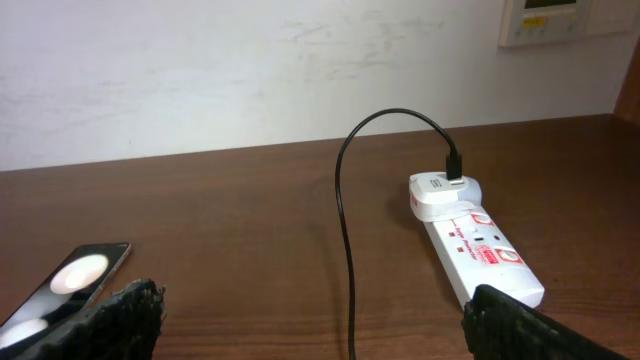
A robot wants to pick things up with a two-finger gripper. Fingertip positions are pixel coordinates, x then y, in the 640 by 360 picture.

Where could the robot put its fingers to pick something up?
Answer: [[408, 176], [481, 165]]

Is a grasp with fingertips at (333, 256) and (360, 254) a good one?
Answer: Yes

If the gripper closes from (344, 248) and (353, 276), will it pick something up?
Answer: No

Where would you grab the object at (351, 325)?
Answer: [[339, 269], [360, 266]]

